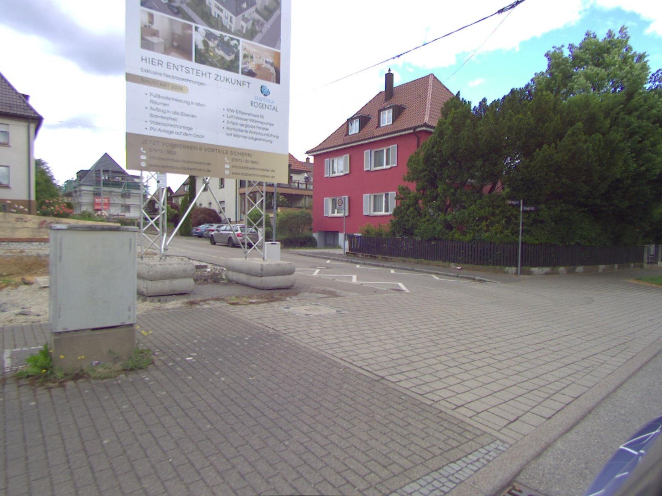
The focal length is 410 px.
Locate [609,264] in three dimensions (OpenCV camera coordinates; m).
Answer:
(12.79, 0.74, 19.90)

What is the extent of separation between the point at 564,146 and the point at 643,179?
157 inches

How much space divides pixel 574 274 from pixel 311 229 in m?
21.9

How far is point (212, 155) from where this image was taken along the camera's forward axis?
9.28 meters

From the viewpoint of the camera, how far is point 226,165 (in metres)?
9.50

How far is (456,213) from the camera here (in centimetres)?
1717

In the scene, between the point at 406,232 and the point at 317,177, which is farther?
the point at 317,177

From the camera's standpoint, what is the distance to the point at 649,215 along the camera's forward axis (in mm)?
21654

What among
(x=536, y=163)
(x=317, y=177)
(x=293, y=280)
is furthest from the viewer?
(x=317, y=177)

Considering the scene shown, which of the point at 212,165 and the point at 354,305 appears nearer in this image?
the point at 354,305

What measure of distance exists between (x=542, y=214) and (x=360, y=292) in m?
9.64

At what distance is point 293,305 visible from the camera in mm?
7601

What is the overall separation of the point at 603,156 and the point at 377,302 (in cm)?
1164

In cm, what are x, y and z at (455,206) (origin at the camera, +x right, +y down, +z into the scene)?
(528, -171, 1789)

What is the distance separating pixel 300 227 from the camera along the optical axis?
100 feet

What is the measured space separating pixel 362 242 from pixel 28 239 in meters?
21.2

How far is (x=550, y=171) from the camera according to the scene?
1500 cm

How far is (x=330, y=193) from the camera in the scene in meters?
30.7

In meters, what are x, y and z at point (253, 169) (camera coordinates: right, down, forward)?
(-1.92, -1.84, 9.94)

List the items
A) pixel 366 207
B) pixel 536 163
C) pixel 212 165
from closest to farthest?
1. pixel 212 165
2. pixel 536 163
3. pixel 366 207

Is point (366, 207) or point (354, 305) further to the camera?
point (366, 207)

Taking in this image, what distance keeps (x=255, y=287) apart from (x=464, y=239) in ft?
34.0

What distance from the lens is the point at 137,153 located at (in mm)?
8193
